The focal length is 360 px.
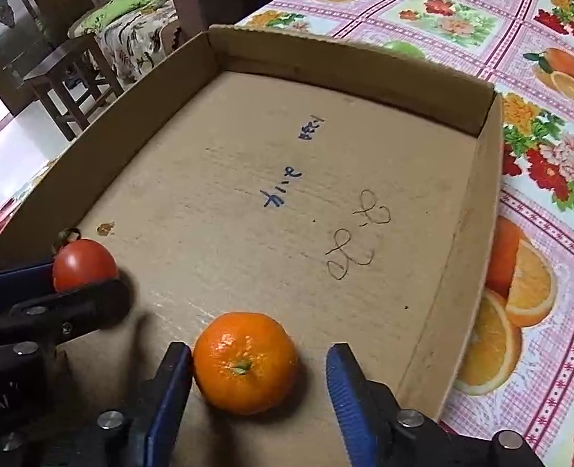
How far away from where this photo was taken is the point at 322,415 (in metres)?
0.119

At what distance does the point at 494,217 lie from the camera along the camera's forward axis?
117mm

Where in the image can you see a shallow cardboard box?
(486, 133)

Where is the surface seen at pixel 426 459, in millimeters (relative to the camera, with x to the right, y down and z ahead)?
(31, 47, 61)

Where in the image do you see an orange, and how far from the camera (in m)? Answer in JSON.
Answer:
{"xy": [246, 362], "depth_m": 0.103}

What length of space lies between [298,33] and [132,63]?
1.795m

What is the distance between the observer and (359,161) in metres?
0.183

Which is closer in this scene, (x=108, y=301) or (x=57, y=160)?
(x=108, y=301)

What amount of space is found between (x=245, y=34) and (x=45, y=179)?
15.9 cm

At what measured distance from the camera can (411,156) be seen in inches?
7.19

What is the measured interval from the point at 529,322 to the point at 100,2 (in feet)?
11.020

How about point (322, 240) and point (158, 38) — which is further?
point (158, 38)

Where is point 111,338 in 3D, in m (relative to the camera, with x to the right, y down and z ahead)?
(-0.080, 0.047, 0.143)

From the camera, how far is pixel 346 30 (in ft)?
0.897

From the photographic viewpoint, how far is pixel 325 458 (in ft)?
0.361

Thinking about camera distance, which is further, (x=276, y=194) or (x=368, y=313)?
(x=276, y=194)

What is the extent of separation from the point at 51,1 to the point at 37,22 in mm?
203

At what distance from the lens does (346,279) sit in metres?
0.148

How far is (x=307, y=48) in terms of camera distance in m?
0.206

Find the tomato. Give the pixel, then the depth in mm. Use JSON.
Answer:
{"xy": [83, 263], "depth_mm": 132}
